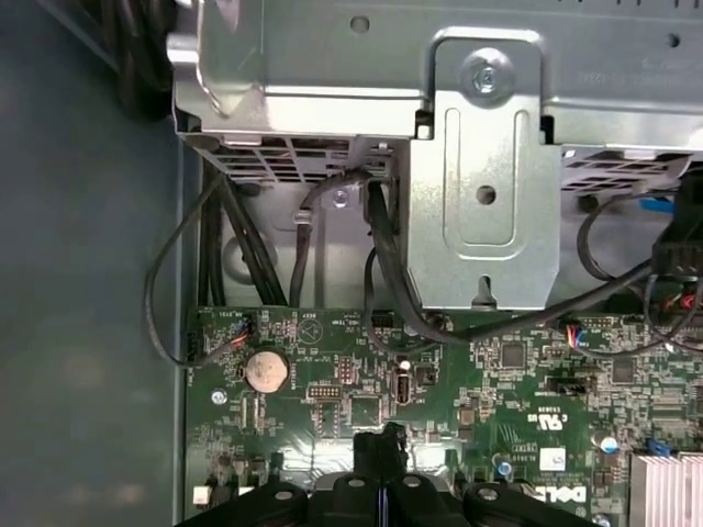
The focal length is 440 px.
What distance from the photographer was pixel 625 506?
0.223 m

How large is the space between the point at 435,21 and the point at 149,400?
0.175m

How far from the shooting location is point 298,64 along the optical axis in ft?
0.436

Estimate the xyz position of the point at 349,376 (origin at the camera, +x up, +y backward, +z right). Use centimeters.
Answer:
(-5.3, -21.7, 0.0)

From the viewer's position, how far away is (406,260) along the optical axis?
136 millimetres

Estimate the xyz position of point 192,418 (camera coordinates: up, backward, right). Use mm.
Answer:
(-74, -214, -78)

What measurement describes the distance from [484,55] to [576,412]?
0.181 m

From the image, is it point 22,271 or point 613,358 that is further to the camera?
point 613,358

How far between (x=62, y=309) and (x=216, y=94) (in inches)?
2.91

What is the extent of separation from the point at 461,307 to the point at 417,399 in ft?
0.322

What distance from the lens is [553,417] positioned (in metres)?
0.221

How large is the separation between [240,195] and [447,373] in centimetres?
13.9

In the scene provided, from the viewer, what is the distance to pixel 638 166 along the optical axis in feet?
0.553

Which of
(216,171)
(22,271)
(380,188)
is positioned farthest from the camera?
(216,171)

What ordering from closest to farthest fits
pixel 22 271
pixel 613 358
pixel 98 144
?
pixel 22 271 → pixel 98 144 → pixel 613 358

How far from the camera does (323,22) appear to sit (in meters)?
0.133

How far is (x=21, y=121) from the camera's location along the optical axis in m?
0.099

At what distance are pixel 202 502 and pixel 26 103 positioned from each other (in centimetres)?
17.5

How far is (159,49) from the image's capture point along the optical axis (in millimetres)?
126

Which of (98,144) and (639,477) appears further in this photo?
(639,477)

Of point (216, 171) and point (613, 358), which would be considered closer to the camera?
point (216, 171)

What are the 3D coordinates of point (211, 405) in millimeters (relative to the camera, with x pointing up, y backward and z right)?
(-67, -214, -69)

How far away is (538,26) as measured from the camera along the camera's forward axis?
0.443 ft
